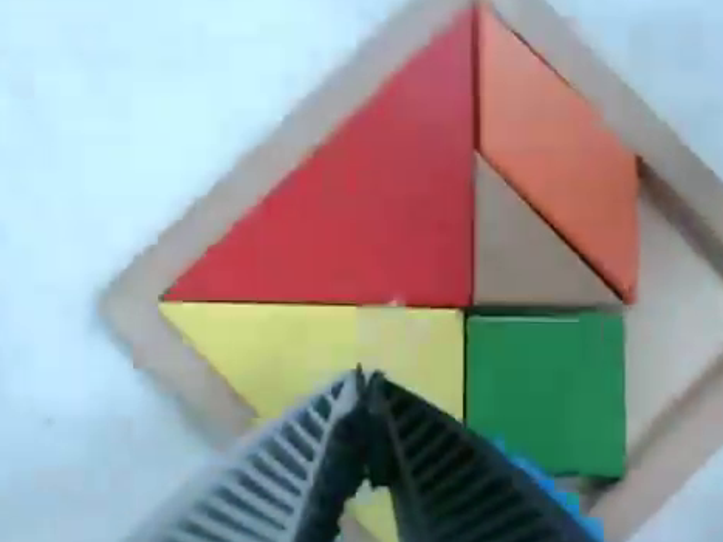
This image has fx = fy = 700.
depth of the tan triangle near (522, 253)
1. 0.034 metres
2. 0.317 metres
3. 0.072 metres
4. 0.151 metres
4.
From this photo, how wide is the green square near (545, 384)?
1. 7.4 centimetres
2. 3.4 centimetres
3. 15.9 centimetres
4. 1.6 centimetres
2.
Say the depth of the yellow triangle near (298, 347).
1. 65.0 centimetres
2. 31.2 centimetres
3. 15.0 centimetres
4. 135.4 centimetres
3.
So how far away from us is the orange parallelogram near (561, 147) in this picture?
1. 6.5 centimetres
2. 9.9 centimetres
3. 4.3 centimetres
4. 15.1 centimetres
4.
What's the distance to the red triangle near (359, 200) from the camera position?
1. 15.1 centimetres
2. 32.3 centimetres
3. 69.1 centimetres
1.
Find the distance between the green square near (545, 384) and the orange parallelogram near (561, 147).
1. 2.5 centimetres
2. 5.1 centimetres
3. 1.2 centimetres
2.
